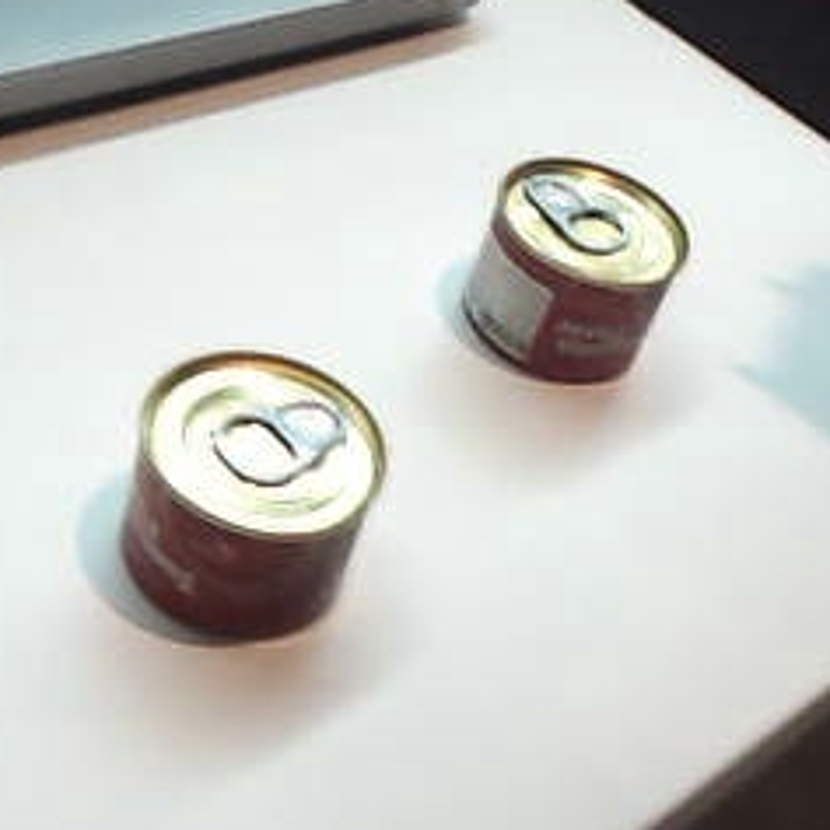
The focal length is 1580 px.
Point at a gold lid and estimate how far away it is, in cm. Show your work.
Pixel: (257, 439)
Edges: (146, 414), (384, 474)
Apparent span = √((384 - 146)² + (474 - 414)²) = 245 px
Physical span ≈ 5.3 cm
Distance = focal length · physical span / apparent span = 1580 · 5.3 / 245 = 34.2 cm
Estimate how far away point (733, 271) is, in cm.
49.6
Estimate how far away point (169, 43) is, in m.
0.479
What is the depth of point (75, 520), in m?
0.362
